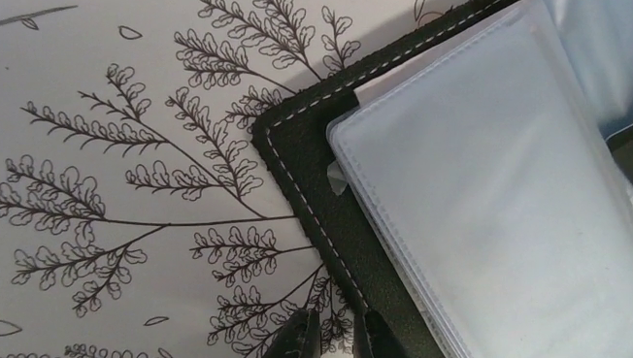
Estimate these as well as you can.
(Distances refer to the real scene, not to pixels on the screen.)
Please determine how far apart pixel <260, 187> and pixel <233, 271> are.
~2.0 centimeters
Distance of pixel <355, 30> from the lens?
~9.6 centimeters
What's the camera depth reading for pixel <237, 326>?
~9.6 centimeters
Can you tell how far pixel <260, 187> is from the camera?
~9.5 centimeters
